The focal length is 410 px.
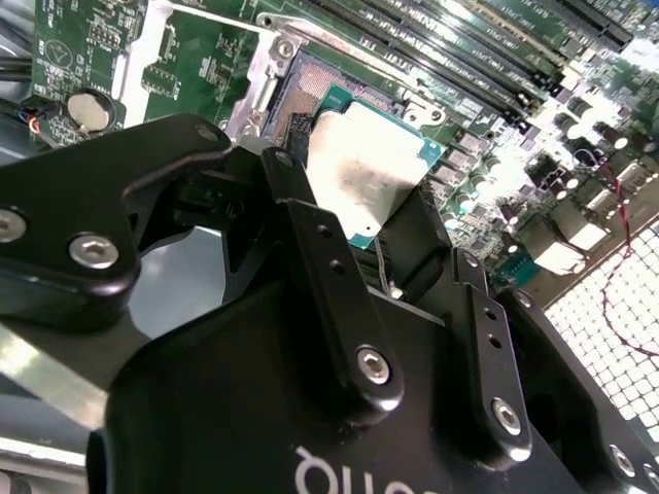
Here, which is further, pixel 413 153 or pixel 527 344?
pixel 413 153

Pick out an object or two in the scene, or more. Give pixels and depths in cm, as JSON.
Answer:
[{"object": "socket", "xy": [310, 98], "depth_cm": 20.3}, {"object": "cpu", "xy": [355, 175], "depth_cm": 15.2}]

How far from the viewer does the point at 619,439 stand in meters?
0.09

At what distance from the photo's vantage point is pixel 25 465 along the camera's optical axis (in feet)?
0.44

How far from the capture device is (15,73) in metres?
0.21

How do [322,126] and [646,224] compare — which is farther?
[646,224]

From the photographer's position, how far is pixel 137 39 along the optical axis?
0.14m

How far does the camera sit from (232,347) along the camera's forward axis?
2.62 inches

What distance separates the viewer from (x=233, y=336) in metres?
0.07

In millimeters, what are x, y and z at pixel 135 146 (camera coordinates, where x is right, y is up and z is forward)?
(-42, 22, 89)

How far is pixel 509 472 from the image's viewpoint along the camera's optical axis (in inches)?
2.88

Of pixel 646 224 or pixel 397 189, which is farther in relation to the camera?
pixel 646 224

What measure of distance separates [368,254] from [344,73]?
0.376ft

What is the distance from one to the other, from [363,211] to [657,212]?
0.16 meters

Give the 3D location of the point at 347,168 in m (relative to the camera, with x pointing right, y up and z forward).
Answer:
(0.007, 0.028, 0.150)

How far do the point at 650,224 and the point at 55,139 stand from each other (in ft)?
1.05

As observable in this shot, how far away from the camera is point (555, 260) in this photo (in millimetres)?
233

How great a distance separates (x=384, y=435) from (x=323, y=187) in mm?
104
